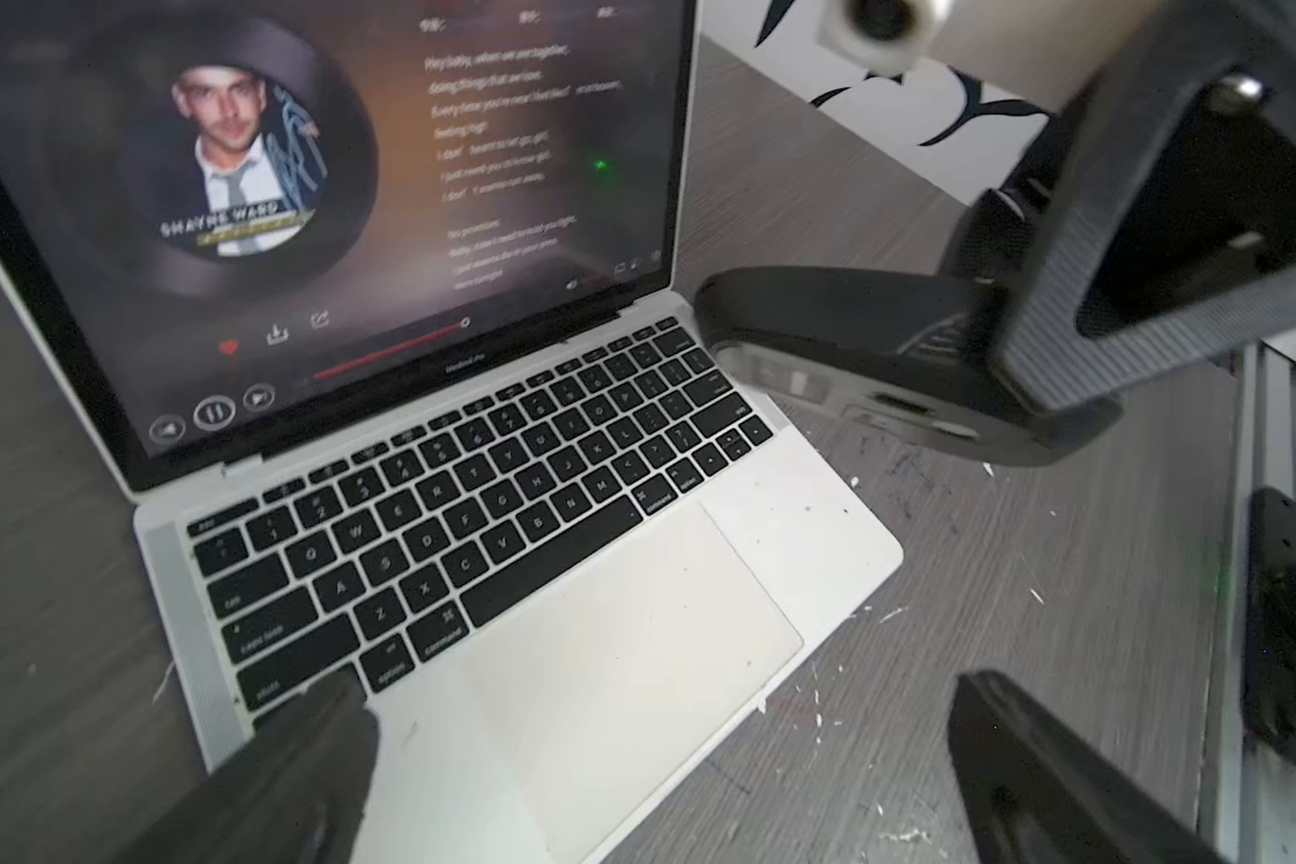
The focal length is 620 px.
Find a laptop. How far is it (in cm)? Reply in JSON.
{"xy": [301, 125], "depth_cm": 24.3}
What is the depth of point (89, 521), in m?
0.261
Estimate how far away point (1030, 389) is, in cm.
11.5
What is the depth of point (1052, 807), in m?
0.075
